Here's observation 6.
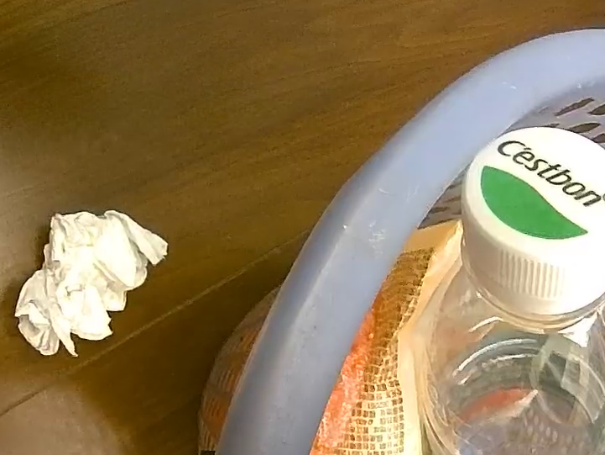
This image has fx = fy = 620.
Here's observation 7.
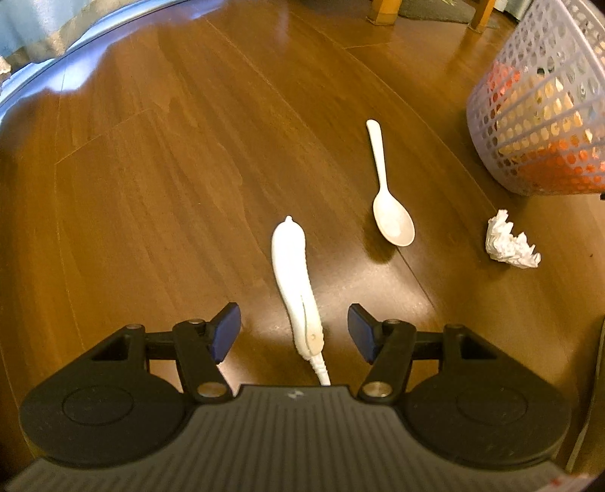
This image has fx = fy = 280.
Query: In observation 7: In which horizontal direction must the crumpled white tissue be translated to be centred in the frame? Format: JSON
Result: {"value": "left"}
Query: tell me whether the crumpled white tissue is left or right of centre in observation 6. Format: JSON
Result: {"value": "left"}
